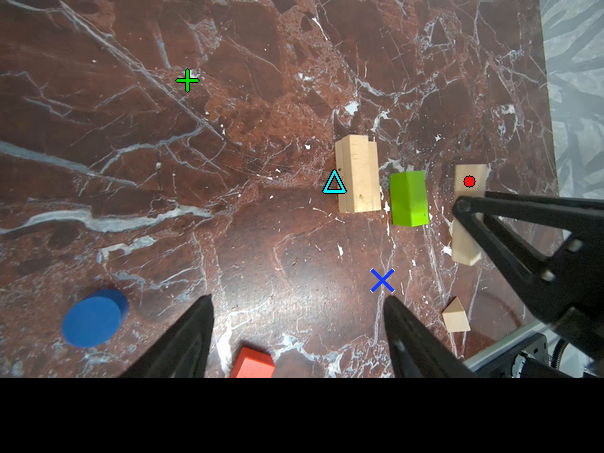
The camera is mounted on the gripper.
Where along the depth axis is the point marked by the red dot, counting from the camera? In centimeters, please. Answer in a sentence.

The distance between the camera and the point marked by the red dot comes out to 17 cm.

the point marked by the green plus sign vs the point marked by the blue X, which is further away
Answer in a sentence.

When the point marked by the green plus sign and the point marked by the blue X are compared by camera distance, the farther is the point marked by the blue X.

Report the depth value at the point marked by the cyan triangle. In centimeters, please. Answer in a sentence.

In camera coordinates, the point marked by the cyan triangle has a depth of 24 cm.

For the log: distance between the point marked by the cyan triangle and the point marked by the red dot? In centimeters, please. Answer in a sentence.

As the crow flies, the point marked by the cyan triangle to the point marked by the red dot is 12 cm.

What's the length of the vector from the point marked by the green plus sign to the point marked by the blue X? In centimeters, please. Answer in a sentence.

The distance of the point marked by the green plus sign from the point marked by the blue X is about 29 cm.

